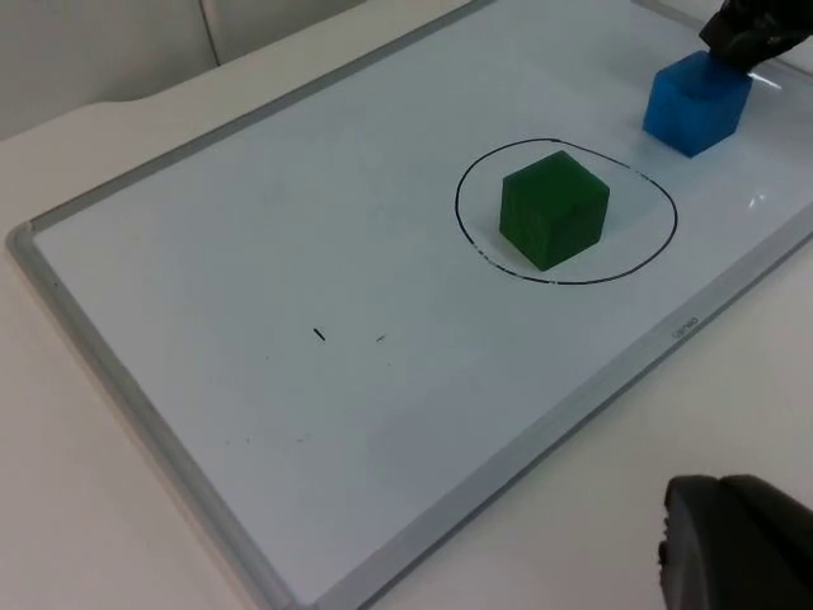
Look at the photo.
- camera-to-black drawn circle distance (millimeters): 551
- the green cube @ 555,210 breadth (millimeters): 75
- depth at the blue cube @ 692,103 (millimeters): 577
